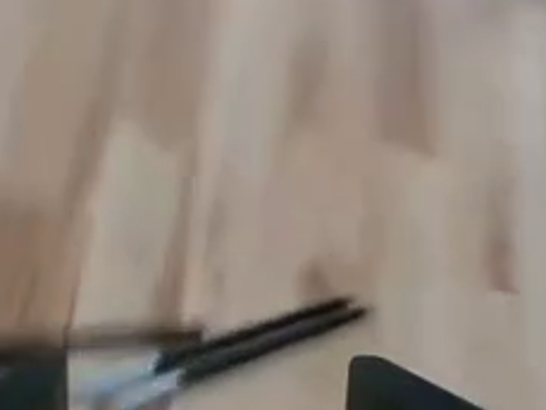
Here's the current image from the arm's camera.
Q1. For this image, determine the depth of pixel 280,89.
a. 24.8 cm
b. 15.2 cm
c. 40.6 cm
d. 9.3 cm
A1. c

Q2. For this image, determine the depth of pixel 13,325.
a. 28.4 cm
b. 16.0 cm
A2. a

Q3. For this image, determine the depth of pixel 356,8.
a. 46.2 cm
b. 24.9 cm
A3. a

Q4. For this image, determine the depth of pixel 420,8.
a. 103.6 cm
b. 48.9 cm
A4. b

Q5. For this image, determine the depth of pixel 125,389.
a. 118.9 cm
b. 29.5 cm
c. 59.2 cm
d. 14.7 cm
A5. b

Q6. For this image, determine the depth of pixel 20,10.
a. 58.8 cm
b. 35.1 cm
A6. b

